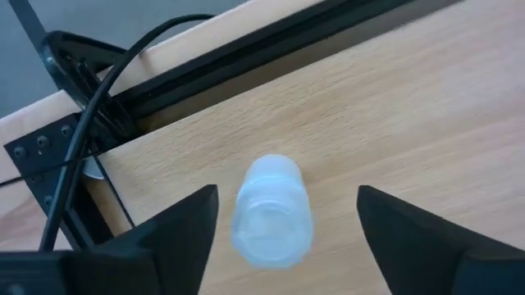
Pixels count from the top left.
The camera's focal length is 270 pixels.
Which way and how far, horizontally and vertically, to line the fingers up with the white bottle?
0.7 centimetres to the left and 0.3 centimetres down
